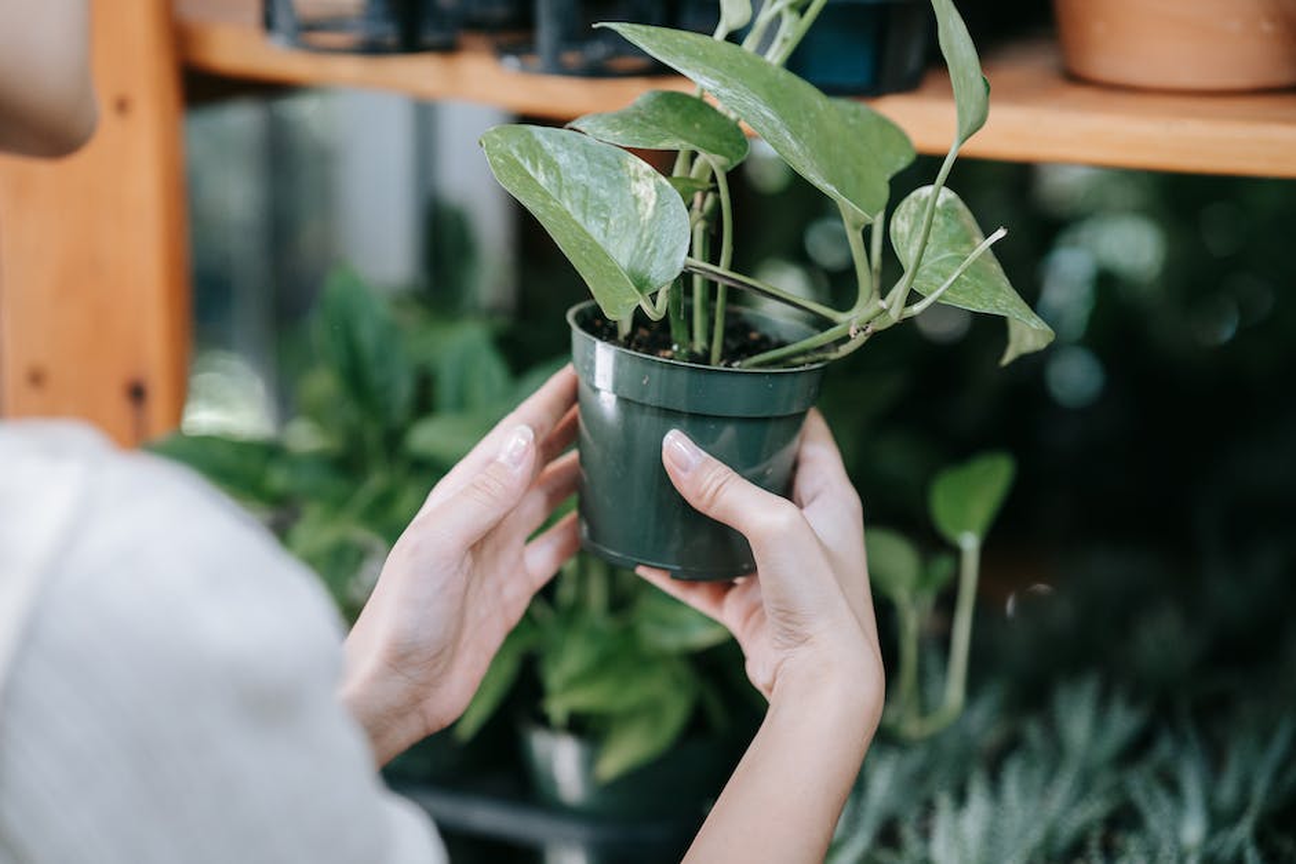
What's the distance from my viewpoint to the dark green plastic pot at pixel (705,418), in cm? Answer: 75.6 cm
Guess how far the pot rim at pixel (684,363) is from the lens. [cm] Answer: 74.5 cm
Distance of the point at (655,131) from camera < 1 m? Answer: yes
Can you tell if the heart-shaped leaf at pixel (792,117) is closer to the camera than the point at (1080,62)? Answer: yes
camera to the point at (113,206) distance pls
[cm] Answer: 104.7 cm
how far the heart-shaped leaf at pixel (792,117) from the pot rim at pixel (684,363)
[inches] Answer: 4.5 in
